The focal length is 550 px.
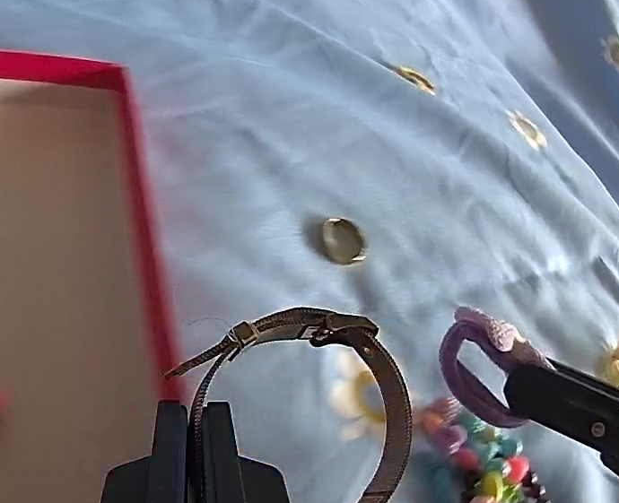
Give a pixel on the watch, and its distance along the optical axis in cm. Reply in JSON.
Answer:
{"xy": [304, 405], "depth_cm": 20.1}

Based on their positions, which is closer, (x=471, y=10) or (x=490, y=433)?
(x=490, y=433)

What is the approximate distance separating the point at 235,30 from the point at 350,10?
13.8 centimetres

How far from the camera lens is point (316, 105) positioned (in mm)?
298

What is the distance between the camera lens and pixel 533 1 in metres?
0.591

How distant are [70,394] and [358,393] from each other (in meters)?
0.113

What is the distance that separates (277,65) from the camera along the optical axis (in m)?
0.310

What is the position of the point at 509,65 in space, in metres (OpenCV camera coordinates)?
(0.228, -0.202, 0.562)

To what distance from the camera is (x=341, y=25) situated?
1.271 feet

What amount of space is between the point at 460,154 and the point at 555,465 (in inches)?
7.82

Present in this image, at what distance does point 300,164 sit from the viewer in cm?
27.6

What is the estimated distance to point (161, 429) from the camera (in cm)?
10.1

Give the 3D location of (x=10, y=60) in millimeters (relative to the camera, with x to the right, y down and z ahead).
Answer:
(-124, -85, 202)

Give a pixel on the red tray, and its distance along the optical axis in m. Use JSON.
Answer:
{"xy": [139, 190], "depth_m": 0.194}

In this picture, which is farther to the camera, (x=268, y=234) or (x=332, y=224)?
(x=332, y=224)

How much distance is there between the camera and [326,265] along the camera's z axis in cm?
24.9

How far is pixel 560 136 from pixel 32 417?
518 mm

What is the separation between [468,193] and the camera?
12.94 inches

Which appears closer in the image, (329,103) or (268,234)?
(268,234)
